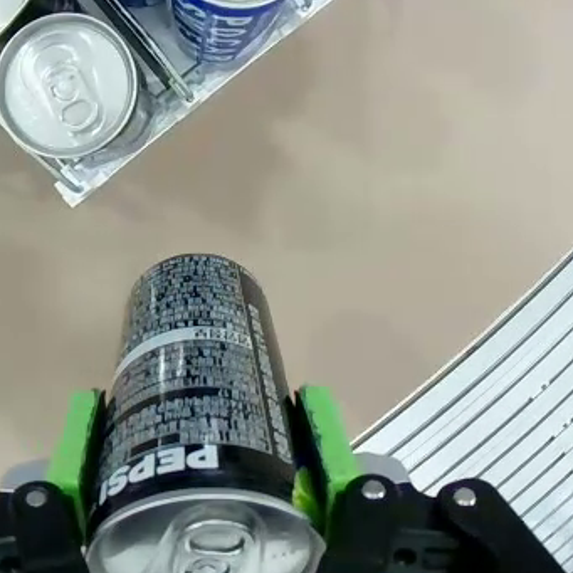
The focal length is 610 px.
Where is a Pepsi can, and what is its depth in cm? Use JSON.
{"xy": [199, 402], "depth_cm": 12.2}
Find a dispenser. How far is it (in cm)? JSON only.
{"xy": [71, 182], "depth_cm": 32.6}
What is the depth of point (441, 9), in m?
0.327
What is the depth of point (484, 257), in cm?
34.6
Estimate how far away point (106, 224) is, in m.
0.339
